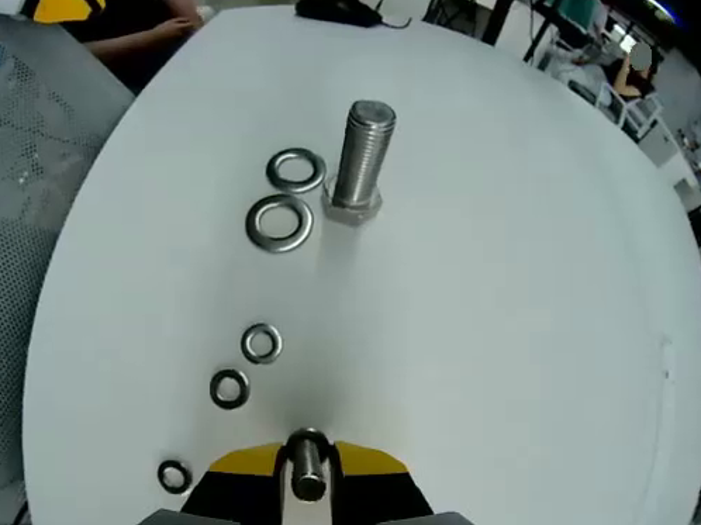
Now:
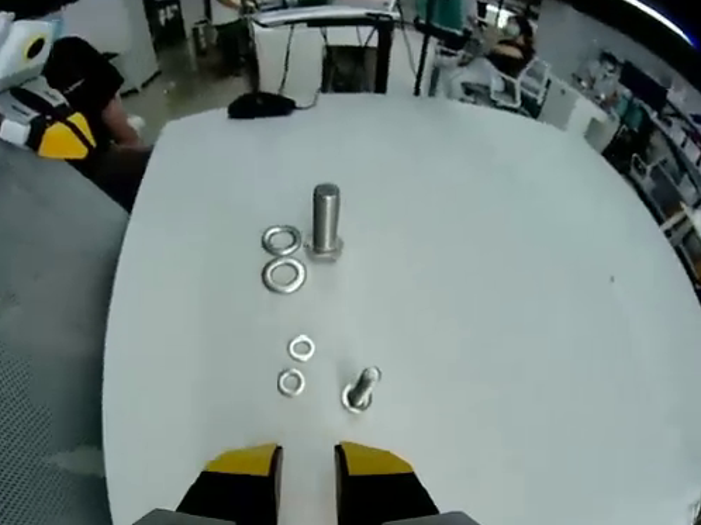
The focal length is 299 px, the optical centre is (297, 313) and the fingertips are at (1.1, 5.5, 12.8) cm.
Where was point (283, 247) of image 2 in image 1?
[294, 181]
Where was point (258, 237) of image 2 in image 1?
[267, 159]
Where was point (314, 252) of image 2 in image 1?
[332, 202]
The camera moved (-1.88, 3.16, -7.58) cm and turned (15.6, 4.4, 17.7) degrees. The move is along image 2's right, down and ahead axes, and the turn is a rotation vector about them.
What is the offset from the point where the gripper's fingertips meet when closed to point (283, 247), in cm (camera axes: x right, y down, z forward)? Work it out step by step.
Match in image 1: (294, 181)
Lens distortion: small
With the camera's turn undone = (294, 181) rotated by (-15.6, -4.4, -17.7) degrees = (247, 278)
Parallax in x = 247 − 283 = -36 px
Pixels from centre = 247 − 297 = -50 px
Depth = (focal length × move right − pixels from centre × move ahead) / parallax = (299 × (-1.88) − (-50) × (-7.58)) / (-36) = (-562.12 − 379) / (-36) = -941.12 / (-36) = 26.1 cm
Right of the camera ≈ -1.3 cm
Down from the camera ≈ -5.9 cm
From the fingertips = (right, down, depth) − fingertips = (-1.3, -5.9, 26.1) − (1.1, 5.5, 12.8) = (-2.4, -11.4, 13.3) cm
Would the fingertips close on that exact spot? no
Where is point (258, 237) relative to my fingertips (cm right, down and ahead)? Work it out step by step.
Match in image 1: (267, 159)
Lens distortion: too large to triangulate
Estimated depth ≈ 26.7 cm
Right of the camera ≈ -3.6 cm
Down from the camera ≈ -7.0 cm
From the fingertips = (right, down, depth) − fingertips = (-3.6, -7.0, 26.7) − (1.1, 5.5, 12.8) = (-4.7, -12.5, 13.9) cm
Would the fingertips close on that exact spot? no
